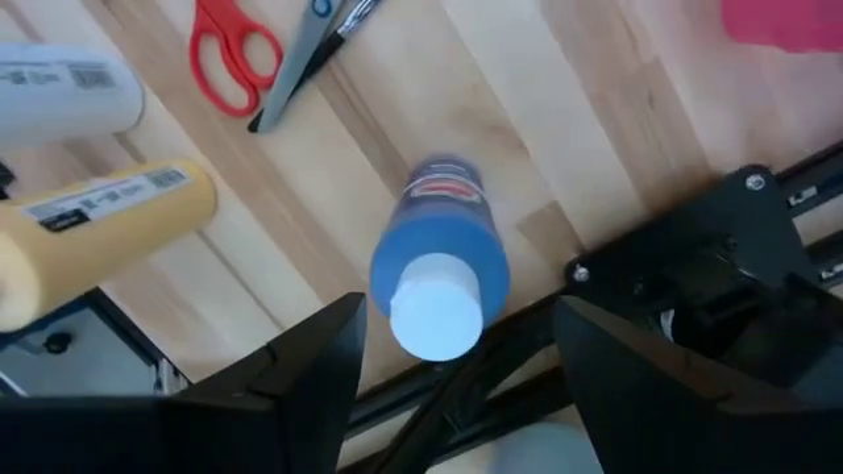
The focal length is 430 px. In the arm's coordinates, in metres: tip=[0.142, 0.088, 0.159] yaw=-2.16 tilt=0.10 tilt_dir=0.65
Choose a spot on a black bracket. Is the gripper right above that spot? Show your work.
Black bracket: pixel (755, 183)
Spot straight below the gripper: (464, 293)
Error right in the picture: about 0.159 m
Error up in the picture: about 0.007 m
Picture right, in the arm's axes = (cos(yaw), sin(yaw)) = (cos(-2.16), sin(-2.16)) = (-0.556, -0.831)
Picture up, in the arm's axes = (-sin(yaw), cos(yaw)) = (0.831, -0.556)
Move = error right * picture right + error up * picture up = 0.159 * (-0.556, -0.831) + 0.007 * (0.831, -0.556) = (-0.083, -0.136) m
Target = tip + move = (0.142, 0.088) + (-0.083, -0.136) = (0.059, -0.048) m
Length of the move = sqrt((-0.083)^2 + (-0.136)^2) = 0.159 m
Lined up (within 0.02 m)? 0.159 >= 0.02, so no
